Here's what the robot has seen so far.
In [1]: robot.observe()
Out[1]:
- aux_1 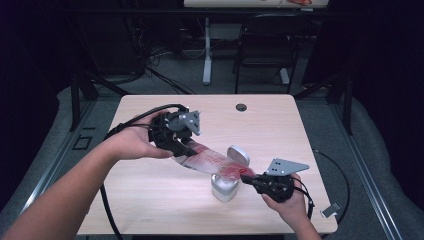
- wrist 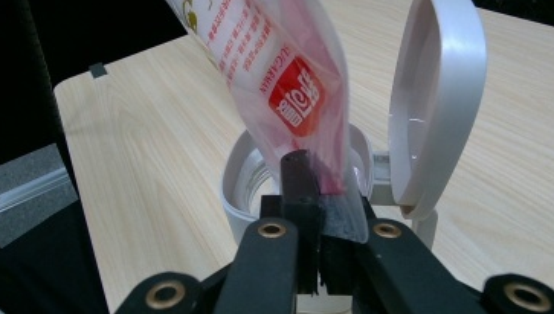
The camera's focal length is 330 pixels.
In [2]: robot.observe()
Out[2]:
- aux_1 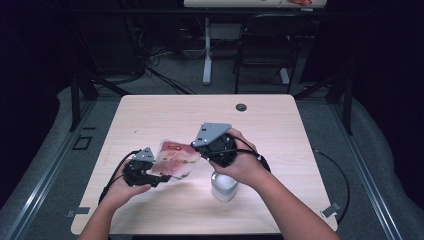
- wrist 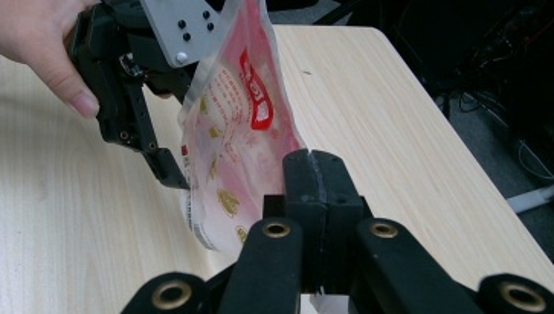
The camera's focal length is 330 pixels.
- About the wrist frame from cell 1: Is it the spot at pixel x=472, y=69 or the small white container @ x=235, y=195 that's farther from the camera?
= small white container @ x=235, y=195
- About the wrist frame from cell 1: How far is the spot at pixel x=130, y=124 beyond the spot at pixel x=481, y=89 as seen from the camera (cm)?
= 30.5
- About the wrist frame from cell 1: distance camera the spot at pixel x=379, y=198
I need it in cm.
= 15.7
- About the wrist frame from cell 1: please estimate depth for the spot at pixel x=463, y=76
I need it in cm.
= 8.9
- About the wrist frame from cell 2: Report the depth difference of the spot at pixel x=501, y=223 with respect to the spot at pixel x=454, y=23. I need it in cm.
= -84.5
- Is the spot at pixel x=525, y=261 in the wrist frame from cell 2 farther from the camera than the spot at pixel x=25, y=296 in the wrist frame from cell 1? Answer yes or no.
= yes
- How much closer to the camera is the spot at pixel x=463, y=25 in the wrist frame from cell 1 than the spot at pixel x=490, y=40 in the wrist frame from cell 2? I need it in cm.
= 146.0
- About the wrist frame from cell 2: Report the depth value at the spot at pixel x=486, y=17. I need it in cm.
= 122.1
